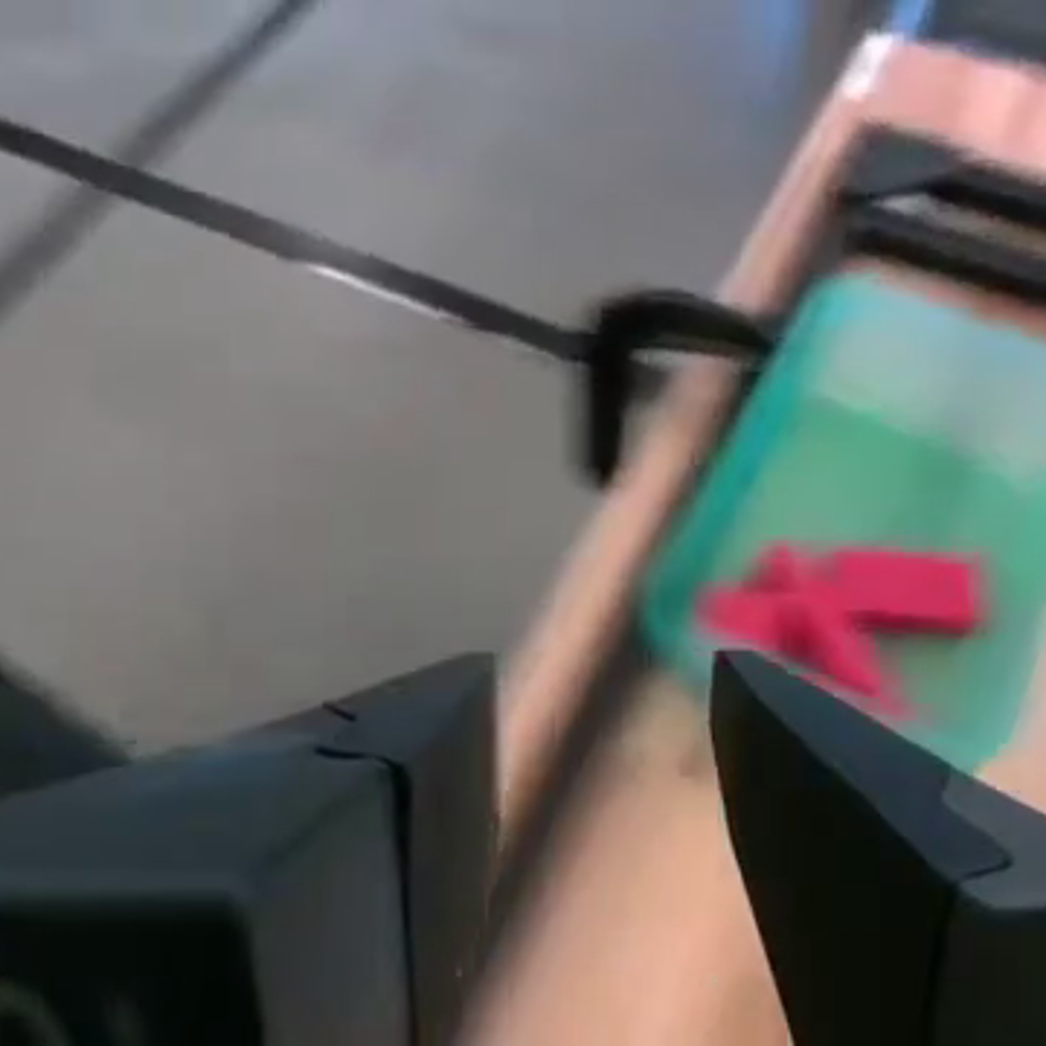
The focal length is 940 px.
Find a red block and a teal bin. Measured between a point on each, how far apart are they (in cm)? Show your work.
Red block: at (905, 591), depth: about 35.9 cm
Teal bin: at (919, 411), depth: about 41.7 cm
Gap across the image: about 8.2 cm
Depth gap = 41.7 - 35.9 = 5.8 cm
Total distance = sqrt(gap across the image^2 + depth gap^2) = sqrt(8.2^2 + 5.8^2) = 10.0 cm
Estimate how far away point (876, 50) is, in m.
0.553
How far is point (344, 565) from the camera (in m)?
1.334
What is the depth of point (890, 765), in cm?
7.5
